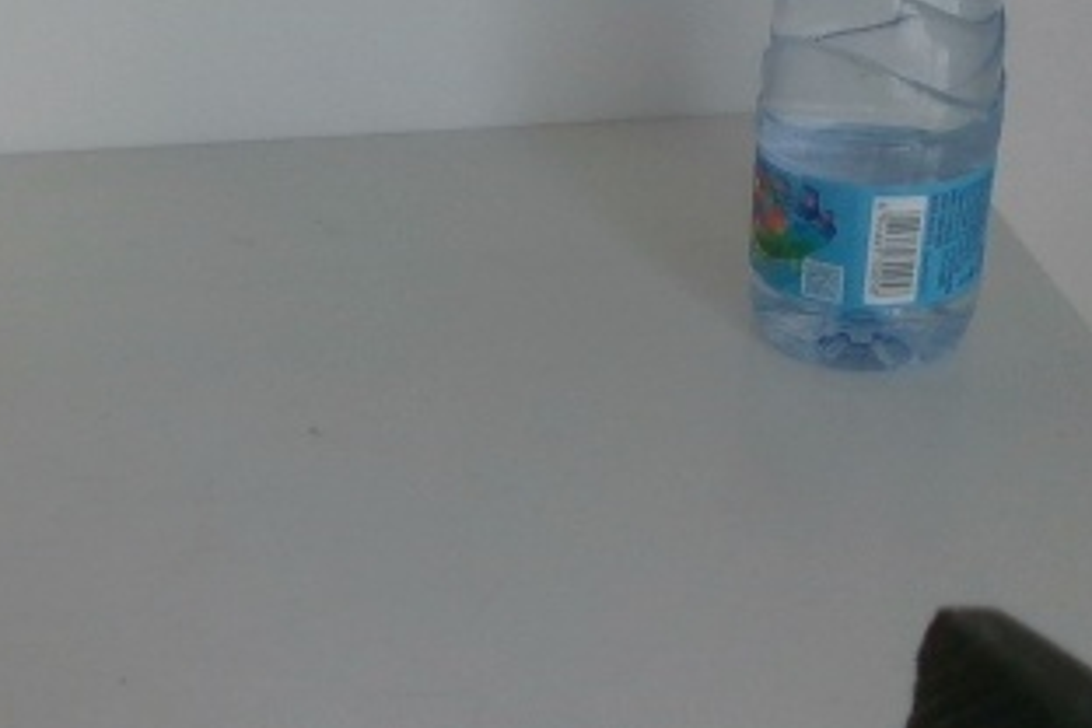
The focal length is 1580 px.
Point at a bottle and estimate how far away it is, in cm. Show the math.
Pixel: (883, 61)
Edges: (768, 49), (1001, 78)
Size in the image = √((1001 - 768)² + (78 - 49)²) = 235 px
Actual size ≈ 6.1 cm
Distance = focal length × actual size / size in the image = 1580 × 6.1 / 235 = 41.0 cm
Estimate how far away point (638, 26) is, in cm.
62.6
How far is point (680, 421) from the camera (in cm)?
45.4
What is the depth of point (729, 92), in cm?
64.1
